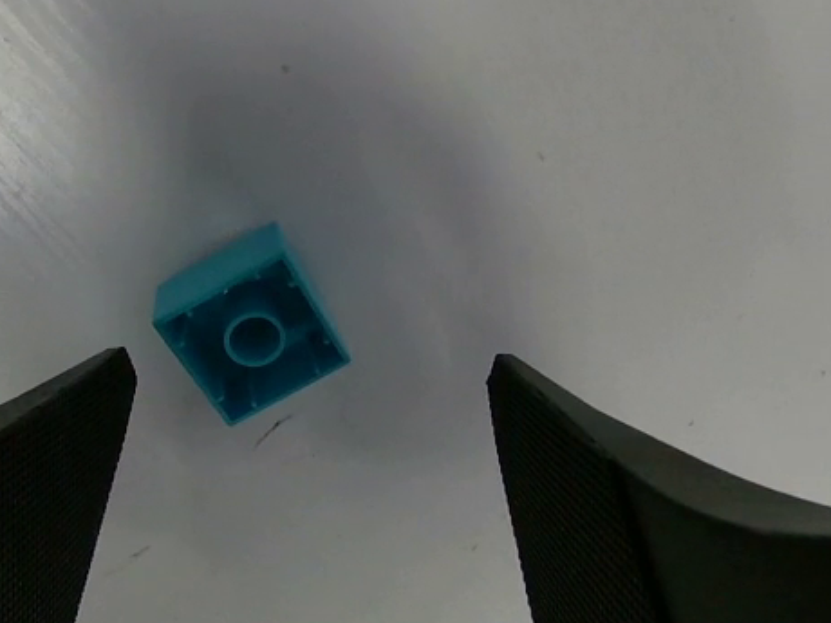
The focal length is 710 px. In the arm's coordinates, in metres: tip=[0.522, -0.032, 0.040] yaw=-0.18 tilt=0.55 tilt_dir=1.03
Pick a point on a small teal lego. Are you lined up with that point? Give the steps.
Small teal lego: pixel (242, 320)
Going straight down, the gripper lands at: (301, 347)
Error right in the image: about -0.012 m
Error up in the image: about 0.007 m
Image right, in the arm's axes = (cos(yaw), sin(yaw)) = (cos(-0.18), sin(-0.18)) = (0.984, -0.179)
Image up, in the arm's axes = (-sin(yaw), cos(yaw)) = (0.179, 0.984)
Move = error right * image right + error up * image up = -0.012 * (0.984, -0.179) + 0.007 * (0.179, 0.984) = (-0.011, 0.009) m
Goal = tip + move = (0.522, -0.032) + (-0.011, 0.009) = (0.511, -0.023) m
Distance to move = sqrt((-0.011)^2 + 0.009^2) = 0.014 m
Lined up (within 0.02 m)? 0.014 < 0.02, so yes
